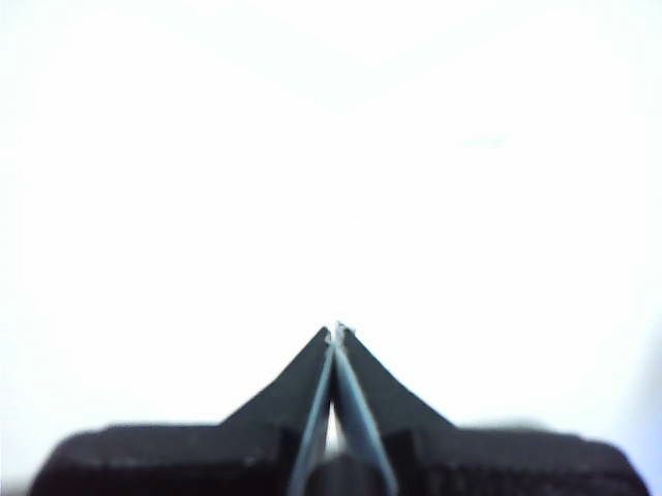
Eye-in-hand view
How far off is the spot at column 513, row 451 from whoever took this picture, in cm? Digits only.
5.6

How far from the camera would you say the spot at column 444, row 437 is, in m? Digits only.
0.058

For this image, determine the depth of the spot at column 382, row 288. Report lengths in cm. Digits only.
74.9

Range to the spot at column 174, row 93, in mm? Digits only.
682

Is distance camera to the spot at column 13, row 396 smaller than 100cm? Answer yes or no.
yes

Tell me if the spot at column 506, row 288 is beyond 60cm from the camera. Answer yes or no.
yes

